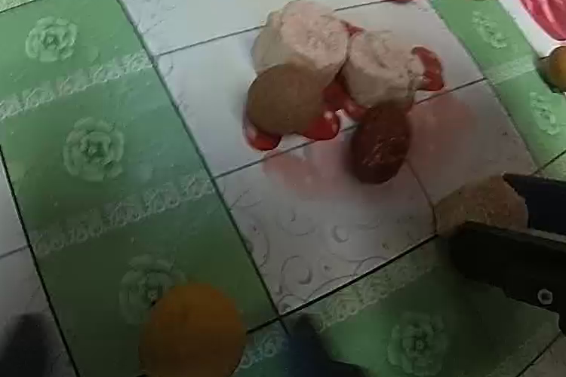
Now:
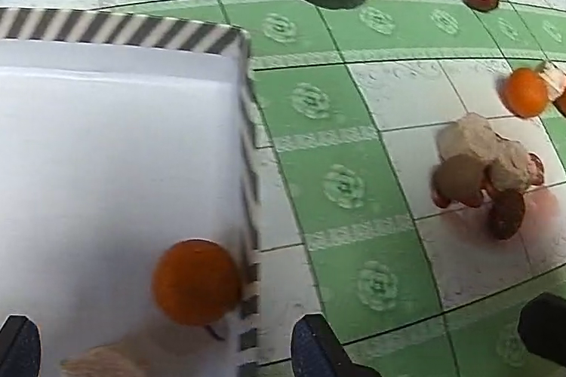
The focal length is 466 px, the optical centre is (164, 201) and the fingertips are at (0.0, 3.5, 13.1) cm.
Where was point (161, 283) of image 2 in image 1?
out of view
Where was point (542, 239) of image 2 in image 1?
[453, 168]
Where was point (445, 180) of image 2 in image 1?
[258, 106]
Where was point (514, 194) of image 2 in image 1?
[390, 110]
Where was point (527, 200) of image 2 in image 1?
[418, 115]
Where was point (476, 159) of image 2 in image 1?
[308, 66]
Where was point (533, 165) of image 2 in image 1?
[419, 62]
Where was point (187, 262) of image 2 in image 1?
out of view
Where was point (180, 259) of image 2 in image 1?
out of view
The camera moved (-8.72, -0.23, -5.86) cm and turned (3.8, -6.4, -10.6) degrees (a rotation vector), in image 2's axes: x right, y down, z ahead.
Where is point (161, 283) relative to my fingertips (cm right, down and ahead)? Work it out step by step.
Match in image 1: out of view, so can't triangulate
Estimated depth: about 16.0 cm
Right of the camera = (x - centre x) * depth / focal length = (161 - 164) * 16.0 / 466 = -0.1 cm
Down from the camera = (y - centre y) * depth / focal length = (283 - 201) * 16.0 / 466 = 2.8 cm
From the fingertips = (right, down, depth) - fingertips = (-0.1, 2.8, 16.0) - (0.0, 3.5, 13.1) = (-0.1, -0.7, 2.9) cm
Between the fingers? no
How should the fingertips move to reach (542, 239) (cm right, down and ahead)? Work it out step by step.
Match in image 1: (453, 168)
Lens distortion: too large to triangulate
Estimated depth: about 19.3 cm
Right of the camera: about 20.8 cm
Down from the camera: about 2.1 cm
From the fingertips = (right, down, depth) - fingertips = (20.8, 2.1, 19.3) - (0.0, 3.5, 13.1) = (20.8, -1.4, 6.2) cm
Between the fingers? no
